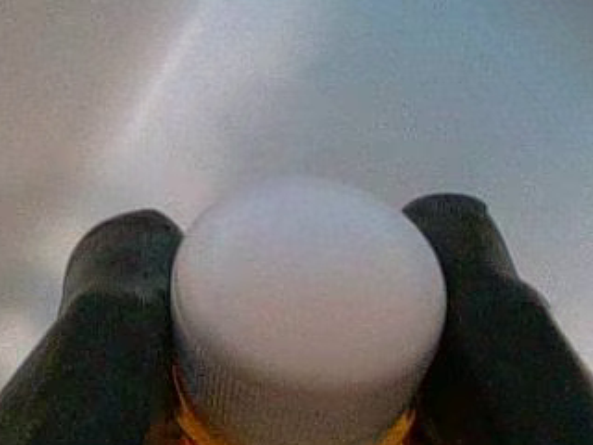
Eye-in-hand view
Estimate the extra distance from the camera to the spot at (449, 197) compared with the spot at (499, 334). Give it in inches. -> Approx. 0.9 inches
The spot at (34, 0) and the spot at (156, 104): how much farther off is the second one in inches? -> Approx. 1.4 inches
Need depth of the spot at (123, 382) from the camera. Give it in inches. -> Approx. 2.5 inches
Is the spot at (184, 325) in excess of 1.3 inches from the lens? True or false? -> True
